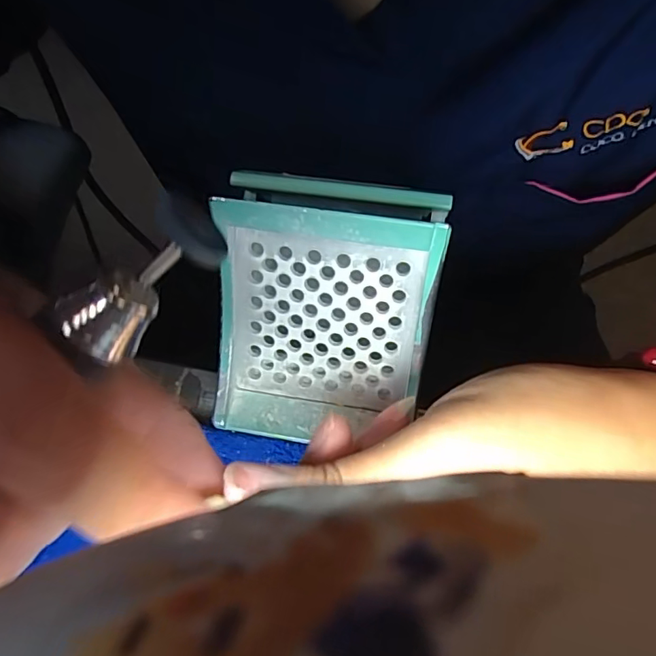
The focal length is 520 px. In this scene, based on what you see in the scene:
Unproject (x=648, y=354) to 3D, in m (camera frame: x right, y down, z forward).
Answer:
(0.093, 0.008, 0.150)

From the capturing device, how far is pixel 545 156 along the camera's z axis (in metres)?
0.255

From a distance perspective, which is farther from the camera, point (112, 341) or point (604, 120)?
point (604, 120)

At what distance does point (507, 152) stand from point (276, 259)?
0.139 metres

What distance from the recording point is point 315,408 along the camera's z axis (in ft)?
0.655

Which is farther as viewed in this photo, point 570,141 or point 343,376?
point 570,141

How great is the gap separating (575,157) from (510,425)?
19.1 centimetres

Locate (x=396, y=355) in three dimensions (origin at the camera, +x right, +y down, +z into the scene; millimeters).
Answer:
(25, 10, 186)

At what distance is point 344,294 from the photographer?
0.590 ft

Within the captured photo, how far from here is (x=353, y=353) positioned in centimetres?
19.0

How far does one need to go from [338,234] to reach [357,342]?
0.145ft

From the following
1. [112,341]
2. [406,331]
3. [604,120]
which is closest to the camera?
[112,341]

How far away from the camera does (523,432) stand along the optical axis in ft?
0.382

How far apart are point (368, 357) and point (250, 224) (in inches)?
2.49

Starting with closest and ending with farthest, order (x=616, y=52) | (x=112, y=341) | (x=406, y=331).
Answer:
(x=112, y=341), (x=406, y=331), (x=616, y=52)

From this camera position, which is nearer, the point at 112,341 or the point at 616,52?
the point at 112,341

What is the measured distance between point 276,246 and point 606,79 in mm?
159

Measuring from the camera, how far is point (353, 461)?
5.00 inches

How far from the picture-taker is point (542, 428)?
4.60 inches

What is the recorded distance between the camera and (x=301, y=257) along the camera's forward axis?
176 mm

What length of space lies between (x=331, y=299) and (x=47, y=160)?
230 millimetres

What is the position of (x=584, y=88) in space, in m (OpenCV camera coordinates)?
(0.109, -0.102, 0.219)

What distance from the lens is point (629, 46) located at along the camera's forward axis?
0.202 metres
